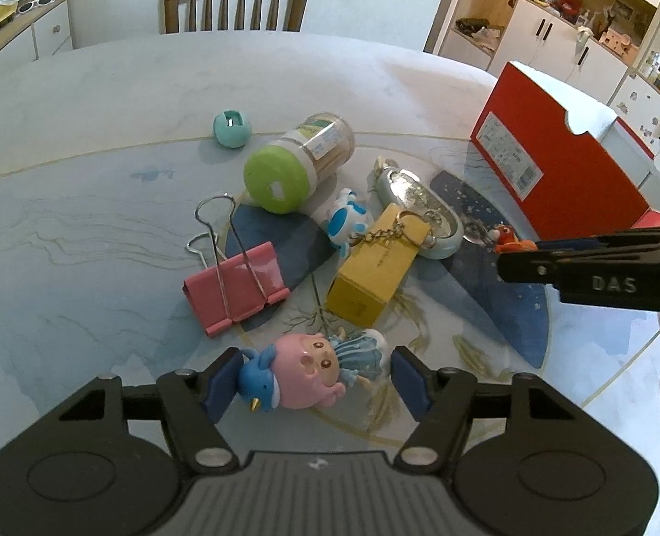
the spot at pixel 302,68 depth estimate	37.2 cm
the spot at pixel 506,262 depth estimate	18.4 cm
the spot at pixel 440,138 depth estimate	34.0 cm
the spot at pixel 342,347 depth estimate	14.4 cm
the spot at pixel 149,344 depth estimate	15.9 cm
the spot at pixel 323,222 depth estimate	23.2 cm
